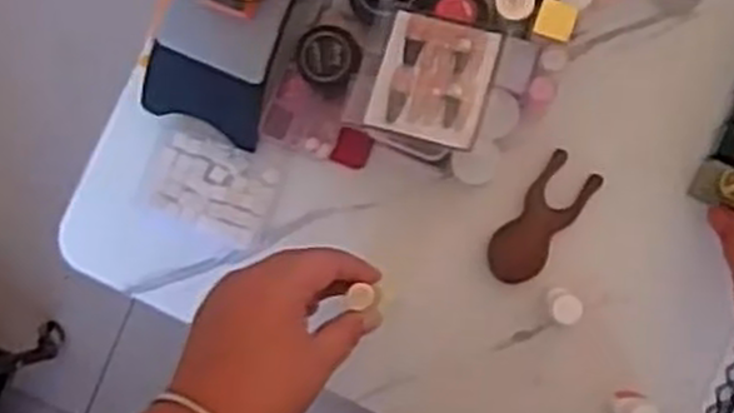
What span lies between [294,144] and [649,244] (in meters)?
0.240

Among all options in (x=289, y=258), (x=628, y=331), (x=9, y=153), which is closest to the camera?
(x=289, y=258)

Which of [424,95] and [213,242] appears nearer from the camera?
[424,95]

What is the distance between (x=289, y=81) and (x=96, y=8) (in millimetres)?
1110

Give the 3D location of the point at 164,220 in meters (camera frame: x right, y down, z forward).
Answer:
(-0.135, 0.010, 0.657)

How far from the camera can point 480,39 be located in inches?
22.79

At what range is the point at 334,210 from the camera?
2.119ft

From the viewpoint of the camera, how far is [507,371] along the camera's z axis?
63.2 centimetres

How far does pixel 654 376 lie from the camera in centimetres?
61.5

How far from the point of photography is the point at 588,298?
623 mm

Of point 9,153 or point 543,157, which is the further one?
point 9,153

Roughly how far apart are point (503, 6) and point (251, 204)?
0.211 meters

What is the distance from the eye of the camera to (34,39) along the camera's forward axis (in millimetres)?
1631

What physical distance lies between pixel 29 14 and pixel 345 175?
1.151 metres

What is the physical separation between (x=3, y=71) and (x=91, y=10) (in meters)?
0.175

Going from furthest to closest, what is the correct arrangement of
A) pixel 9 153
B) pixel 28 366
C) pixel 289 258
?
pixel 9 153 > pixel 28 366 > pixel 289 258

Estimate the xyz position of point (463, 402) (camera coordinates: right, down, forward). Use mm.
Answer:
(63, 129, 636)

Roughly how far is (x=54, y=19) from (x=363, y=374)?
1193mm

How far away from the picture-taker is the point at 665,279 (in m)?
0.620

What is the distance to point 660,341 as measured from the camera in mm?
617

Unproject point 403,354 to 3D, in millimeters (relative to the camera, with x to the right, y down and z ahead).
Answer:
(24, 97, 638)

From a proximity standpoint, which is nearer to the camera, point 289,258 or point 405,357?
point 289,258

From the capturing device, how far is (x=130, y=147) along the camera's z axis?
0.657 meters
